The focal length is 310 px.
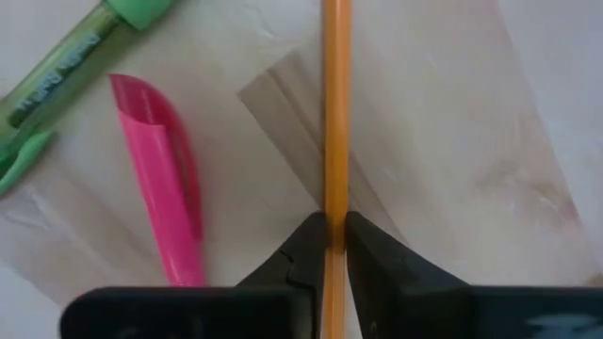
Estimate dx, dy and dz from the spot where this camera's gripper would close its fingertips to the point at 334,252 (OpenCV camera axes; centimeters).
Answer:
(0.1, 1.0, -0.3)

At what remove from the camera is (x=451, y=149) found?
109 mm

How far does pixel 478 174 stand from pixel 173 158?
10.6cm

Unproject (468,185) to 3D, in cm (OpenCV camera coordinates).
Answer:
(6.2, 0.5, 11.4)

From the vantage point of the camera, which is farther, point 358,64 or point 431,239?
point 431,239

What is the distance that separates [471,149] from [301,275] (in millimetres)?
83

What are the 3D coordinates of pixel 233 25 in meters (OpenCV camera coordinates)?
(-0.020, -0.042, 0.089)

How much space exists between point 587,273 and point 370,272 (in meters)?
0.13

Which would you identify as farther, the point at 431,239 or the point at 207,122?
the point at 431,239

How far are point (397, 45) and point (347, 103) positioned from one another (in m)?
0.03

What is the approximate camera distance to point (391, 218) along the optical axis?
11.2cm

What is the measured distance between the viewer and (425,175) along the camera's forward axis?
110mm

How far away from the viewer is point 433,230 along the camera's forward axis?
0.381 feet

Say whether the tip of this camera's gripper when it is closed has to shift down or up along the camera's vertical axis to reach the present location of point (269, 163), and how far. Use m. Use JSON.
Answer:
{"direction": "up", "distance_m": 0.021}

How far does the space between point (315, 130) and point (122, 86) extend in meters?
0.06

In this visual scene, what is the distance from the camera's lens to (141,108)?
0.275 ft

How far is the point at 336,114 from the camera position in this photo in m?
0.10

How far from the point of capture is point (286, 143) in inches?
3.91

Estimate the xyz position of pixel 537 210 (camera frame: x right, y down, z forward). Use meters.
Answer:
(0.094, 0.016, 0.122)

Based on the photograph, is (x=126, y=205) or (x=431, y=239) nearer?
(x=126, y=205)

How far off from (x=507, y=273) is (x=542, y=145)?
54 mm

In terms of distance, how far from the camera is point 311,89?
3.80 inches

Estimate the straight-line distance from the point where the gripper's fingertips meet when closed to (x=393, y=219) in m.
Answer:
0.02

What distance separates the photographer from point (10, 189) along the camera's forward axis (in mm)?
90

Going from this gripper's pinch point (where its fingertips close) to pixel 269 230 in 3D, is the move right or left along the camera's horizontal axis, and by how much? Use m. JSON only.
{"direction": "left", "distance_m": 0.022}
